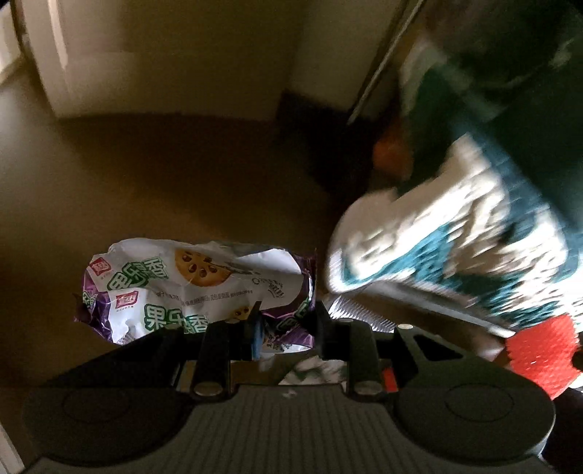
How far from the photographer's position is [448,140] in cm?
23.5

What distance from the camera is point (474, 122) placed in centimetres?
24.6

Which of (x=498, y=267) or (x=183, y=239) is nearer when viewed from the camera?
(x=498, y=267)

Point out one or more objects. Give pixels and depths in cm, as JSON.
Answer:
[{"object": "crumpled white-and-purple snack wrapper", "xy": [197, 288], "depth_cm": 11.9}, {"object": "brown floor", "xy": [164, 182], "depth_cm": 58.1}]

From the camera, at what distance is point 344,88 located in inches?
25.68

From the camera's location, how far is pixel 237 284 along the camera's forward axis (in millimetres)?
122

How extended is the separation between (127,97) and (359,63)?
2.092ft

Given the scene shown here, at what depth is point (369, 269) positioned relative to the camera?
10.72 inches

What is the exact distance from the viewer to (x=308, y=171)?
0.66m

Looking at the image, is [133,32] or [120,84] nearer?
[133,32]

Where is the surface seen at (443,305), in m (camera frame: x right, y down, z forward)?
(0.299, 0.122, 0.452)

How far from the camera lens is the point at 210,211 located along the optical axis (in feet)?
1.87

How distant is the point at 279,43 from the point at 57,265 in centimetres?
70.2

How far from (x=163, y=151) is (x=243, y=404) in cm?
69.3

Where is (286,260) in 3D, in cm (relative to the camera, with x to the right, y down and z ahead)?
(0.0, 0.9, 13.0)

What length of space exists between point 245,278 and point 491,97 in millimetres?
458

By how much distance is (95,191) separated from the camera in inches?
21.17

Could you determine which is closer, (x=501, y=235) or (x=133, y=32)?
(x=501, y=235)
